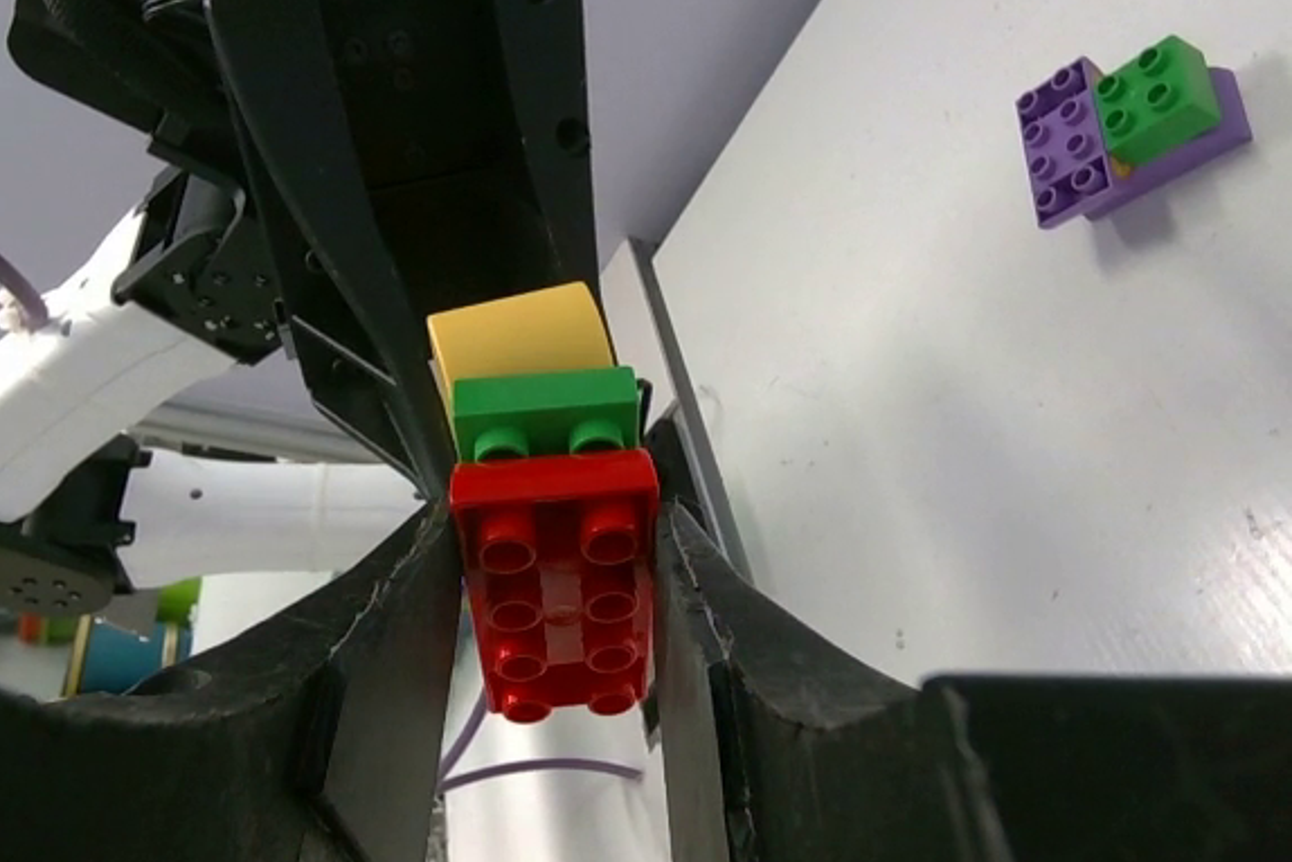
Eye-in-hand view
**If the green brick at [1160, 100] and the red lego at [554, 527] traded places, would the green brick at [1160, 100] then be on the left or right of the red lego at [554, 527] in the photo?
Options: right | left**
left

**Reading the scene right to left like a line of text, which comes first, the red lego at [554, 527] or the purple brick at [1070, 172]?
Options: the purple brick | the red lego**
the purple brick

**Because of the purple brick at [1070, 172], which side of the frame is the risky lane, left or right?
Options: right | left**
right

**If you crop this photo from the bottom edge upward, is the red lego at [554, 527] the last of the two to be cut away, compared with the purple brick at [1070, 172]?
Options: no | yes**
no

